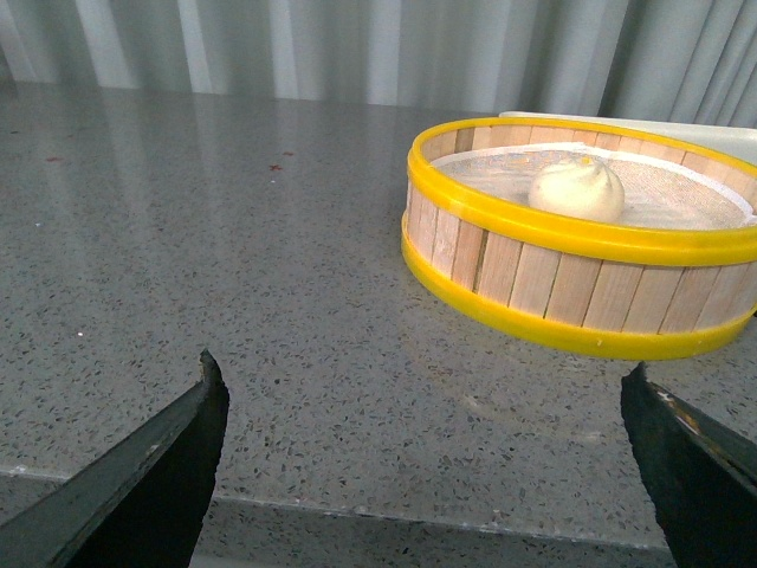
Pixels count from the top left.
Measured sideways from the fingers, the position of the cream-white bun seen at (x=582, y=188) is 11 centimeters to the right.
Only counting the approach direction, the cream-white bun seen at (x=582, y=188) is forward of the fingertip plane by 19 centimeters.
